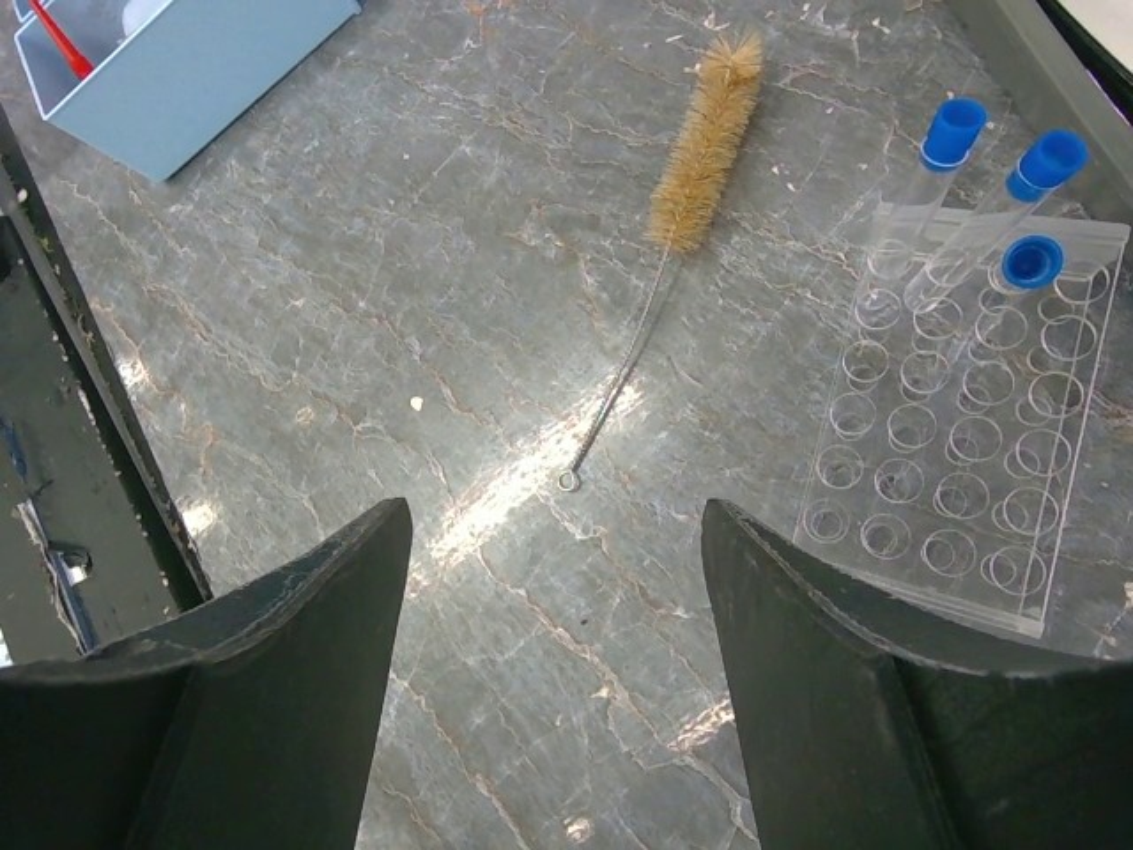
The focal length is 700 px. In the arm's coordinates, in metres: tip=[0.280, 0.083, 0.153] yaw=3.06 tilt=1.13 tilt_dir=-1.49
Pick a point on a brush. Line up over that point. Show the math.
Brush: at (691, 190)
Where the gripper would land: (670, 555)
Error right in the picture ≈ 0.019 m
Error up in the picture ≈ 0.148 m
Picture right, in the arm's axes = (cos(yaw), sin(yaw)) = (cos(3.06), sin(3.06)) = (-0.997, 0.082)
Picture up, in the arm's axes = (-sin(yaw), cos(yaw)) = (-0.082, -0.997)
Move = error right * picture right + error up * picture up = 0.019 * (-0.997, 0.082) + 0.148 * (-0.082, -0.997) = (-0.031, -0.146) m
New position = tip + move = (0.280, 0.083) + (-0.031, -0.146) = (0.249, -0.063) m
Length of the move = sqrt((-0.031)^2 + (-0.146)^2) = 0.149 m
Lined up before the move (within 0.02 m)? 0.149 >= 0.02, so no
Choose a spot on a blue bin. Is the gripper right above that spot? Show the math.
Blue bin: at (167, 87)
Where the gripper would land: (670, 555)
Error right in the picture ≈ -0.258 m
Error up in the picture ≈ 0.258 m
Picture right, in the arm's axes = (cos(yaw), sin(yaw)) = (cos(3.06), sin(3.06)) = (-0.997, 0.082)
Picture up, in the arm's axes = (-sin(yaw), cos(yaw)) = (-0.082, -0.997)
Move = error right * picture right + error up * picture up = -0.258 * (-0.997, 0.082) + 0.258 * (-0.082, -0.997) = (0.236, -0.278) m
New position = tip + move = (0.280, 0.083) + (0.236, -0.278) = (0.516, -0.195) m
Length of the move = sqrt(0.236^2 + (-0.278)^2) = 0.365 m
Lined up (within 0.02 m)? 0.365 >= 0.02, so no
